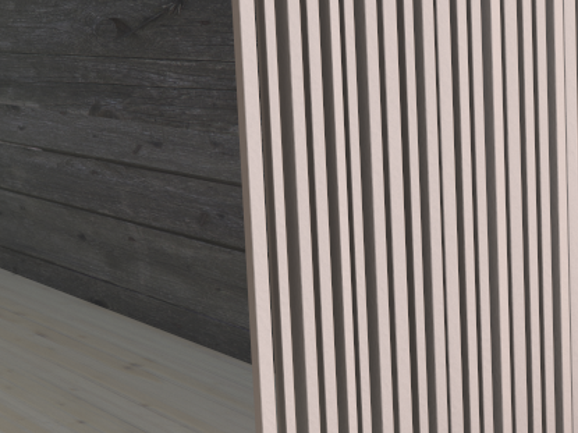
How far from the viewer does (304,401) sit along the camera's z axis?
4.79ft

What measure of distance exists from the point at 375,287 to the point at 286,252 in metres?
0.16

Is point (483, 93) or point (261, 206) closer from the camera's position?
point (261, 206)

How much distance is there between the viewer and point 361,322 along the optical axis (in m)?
1.48

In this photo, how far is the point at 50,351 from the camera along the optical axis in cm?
325

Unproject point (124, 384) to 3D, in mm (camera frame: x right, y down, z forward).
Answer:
(-396, 405, 2988)

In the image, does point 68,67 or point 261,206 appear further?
point 68,67

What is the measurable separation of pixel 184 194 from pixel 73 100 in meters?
0.59

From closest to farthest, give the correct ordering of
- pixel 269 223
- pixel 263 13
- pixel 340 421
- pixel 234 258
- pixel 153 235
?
pixel 263 13
pixel 269 223
pixel 340 421
pixel 234 258
pixel 153 235

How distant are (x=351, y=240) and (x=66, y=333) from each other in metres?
2.07

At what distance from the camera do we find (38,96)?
3744 mm

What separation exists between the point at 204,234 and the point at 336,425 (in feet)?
5.67

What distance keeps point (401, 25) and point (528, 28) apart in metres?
0.21

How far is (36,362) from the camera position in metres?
3.17

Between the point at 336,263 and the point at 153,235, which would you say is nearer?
the point at 336,263

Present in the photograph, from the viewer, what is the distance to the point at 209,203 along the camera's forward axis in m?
3.13

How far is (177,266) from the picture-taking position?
329cm

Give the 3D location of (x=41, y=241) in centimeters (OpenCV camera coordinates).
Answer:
(-79, 8, 388)

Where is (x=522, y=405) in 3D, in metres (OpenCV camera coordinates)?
(0.30, 0.25, 1.69)

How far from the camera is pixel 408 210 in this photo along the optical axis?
1.53 metres

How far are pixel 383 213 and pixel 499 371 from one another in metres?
0.31

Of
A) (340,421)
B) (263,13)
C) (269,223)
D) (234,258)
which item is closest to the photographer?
(263,13)

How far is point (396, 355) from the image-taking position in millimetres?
1536
